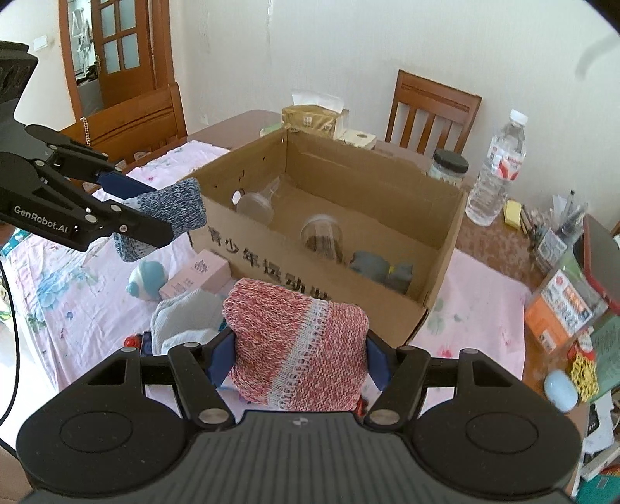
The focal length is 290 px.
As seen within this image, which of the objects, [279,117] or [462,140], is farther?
[462,140]

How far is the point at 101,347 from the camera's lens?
10.28 inches

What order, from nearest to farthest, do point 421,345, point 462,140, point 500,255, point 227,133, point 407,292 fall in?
1. point 421,345
2. point 407,292
3. point 500,255
4. point 227,133
5. point 462,140

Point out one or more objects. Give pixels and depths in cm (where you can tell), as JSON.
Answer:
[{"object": "blue-white toy", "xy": [147, 279], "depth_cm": 28.6}, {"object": "water bottle", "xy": [498, 171]}, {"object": "pink carton", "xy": [200, 273], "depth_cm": 30.8}, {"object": "box", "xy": [295, 271], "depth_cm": 26.0}, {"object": "blue roll", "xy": [171, 209], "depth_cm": 17.6}, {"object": "pale cloth", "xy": [186, 318], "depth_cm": 24.2}]

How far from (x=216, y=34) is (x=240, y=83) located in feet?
1.347

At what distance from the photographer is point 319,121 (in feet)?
1.853

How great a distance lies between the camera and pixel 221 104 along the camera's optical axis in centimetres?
171.7

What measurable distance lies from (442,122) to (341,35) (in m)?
0.632

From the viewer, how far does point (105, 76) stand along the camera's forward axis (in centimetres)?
164.6

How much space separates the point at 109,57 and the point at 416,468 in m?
2.810

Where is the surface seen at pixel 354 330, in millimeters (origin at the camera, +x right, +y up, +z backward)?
(23, -28, -121)

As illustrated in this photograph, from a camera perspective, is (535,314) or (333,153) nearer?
(535,314)

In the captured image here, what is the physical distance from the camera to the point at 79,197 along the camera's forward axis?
0.111 m

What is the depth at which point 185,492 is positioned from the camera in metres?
0.033

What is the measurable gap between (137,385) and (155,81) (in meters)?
2.410

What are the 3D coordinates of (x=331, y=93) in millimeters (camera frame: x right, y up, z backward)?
(161, 877, -1279)

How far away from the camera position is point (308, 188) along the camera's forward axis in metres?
0.468

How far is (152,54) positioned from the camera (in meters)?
1.508
